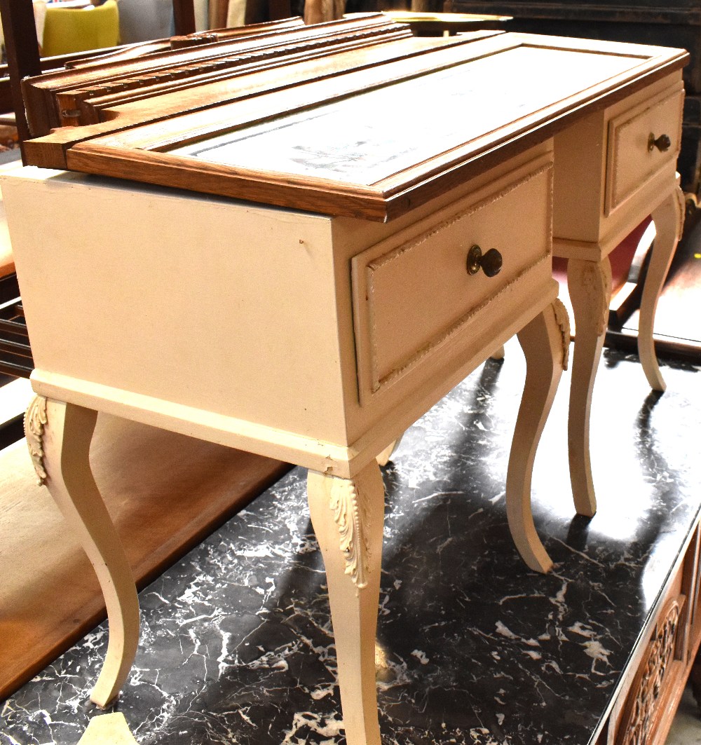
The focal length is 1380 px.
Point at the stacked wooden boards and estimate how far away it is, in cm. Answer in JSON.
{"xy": [314, 104], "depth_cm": 161.2}
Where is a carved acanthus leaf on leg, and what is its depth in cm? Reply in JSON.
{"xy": [352, 528], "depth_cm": 143.4}
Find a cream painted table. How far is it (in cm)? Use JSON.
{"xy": [601, 216], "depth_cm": 195.1}
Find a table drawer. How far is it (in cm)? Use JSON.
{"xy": [441, 279], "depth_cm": 149.3}
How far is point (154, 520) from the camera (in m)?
2.10
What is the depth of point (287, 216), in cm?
132.8
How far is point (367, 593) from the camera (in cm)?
147.5
